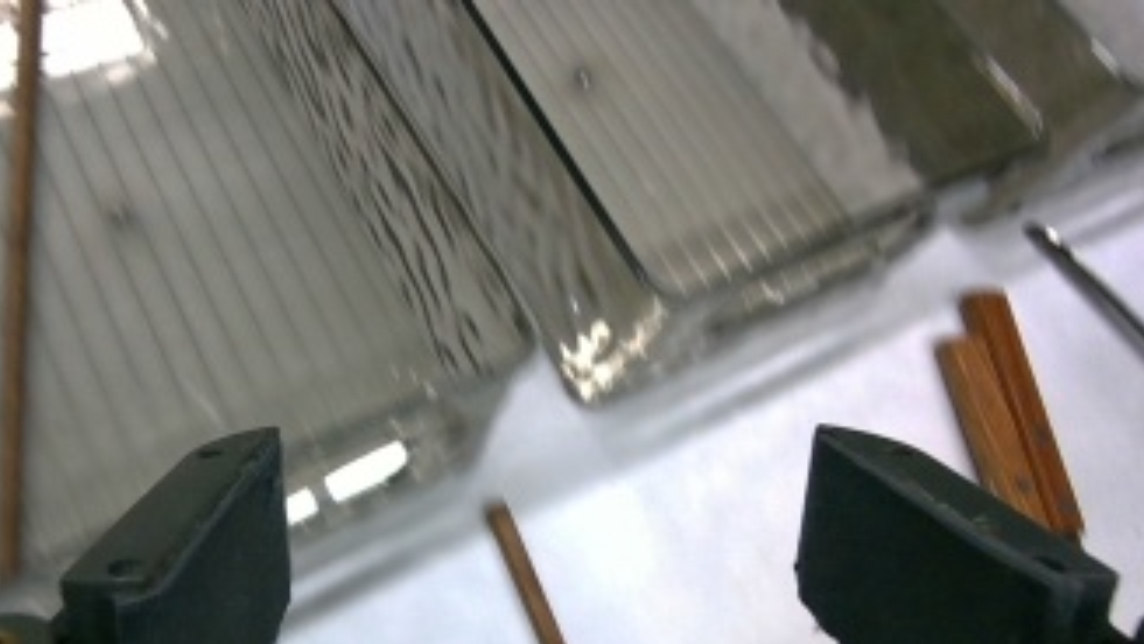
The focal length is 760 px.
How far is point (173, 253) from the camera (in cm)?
25.6
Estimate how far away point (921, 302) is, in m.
0.299
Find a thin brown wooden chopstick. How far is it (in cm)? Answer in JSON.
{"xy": [498, 516], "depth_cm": 24.0}
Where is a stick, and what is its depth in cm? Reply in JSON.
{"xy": [984, 306], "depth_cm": 28.9}
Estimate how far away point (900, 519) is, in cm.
8.2
